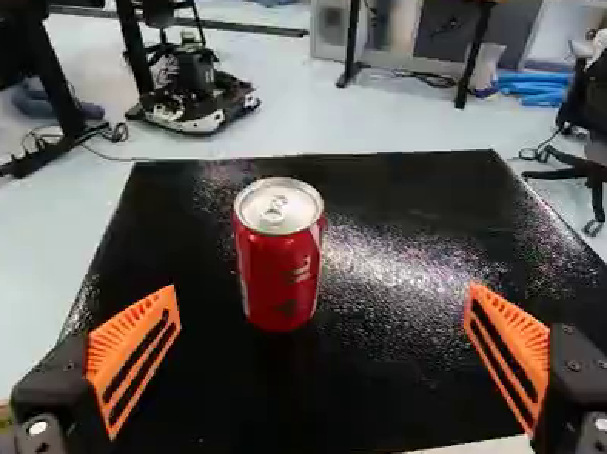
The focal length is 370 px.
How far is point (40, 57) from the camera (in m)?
1.602
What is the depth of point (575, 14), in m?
2.585
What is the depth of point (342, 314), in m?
0.292
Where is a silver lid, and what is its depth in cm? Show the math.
Position in the image: (278, 206)
Endpoints: (234, 206), (322, 206)
Size in pixels = 322 - 234 = 88 px
Real size: about 5.5 cm
Depth = focal length * real size / size in pixels = 370 * 5.5 / 88 = 23.1 cm
